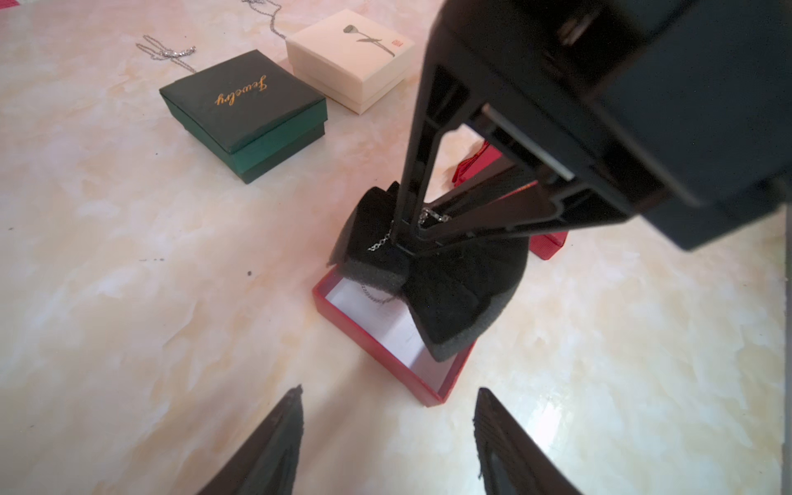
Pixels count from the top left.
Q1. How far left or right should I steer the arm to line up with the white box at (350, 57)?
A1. That's 0.035 meters left.

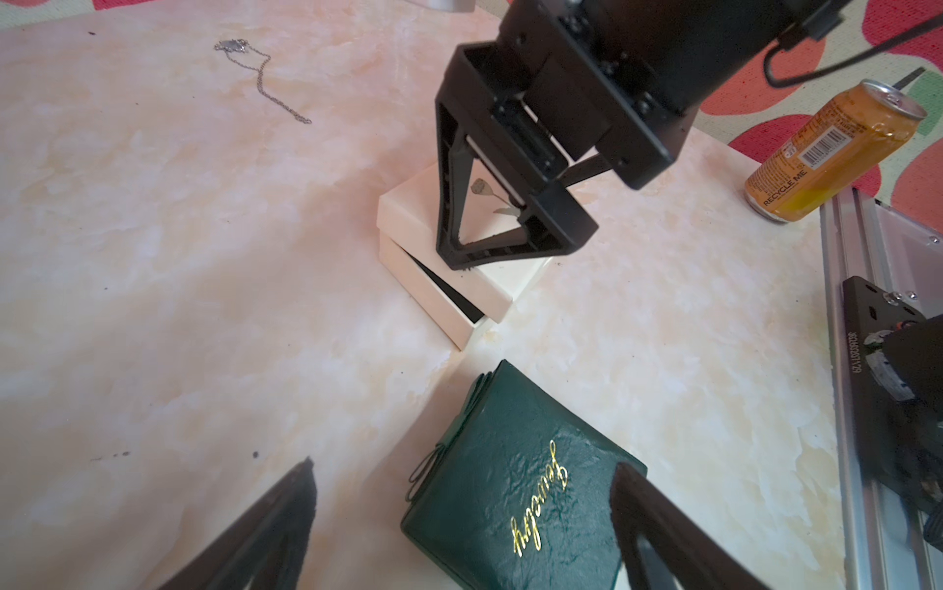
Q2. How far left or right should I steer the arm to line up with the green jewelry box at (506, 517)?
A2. That's 0.017 meters right.

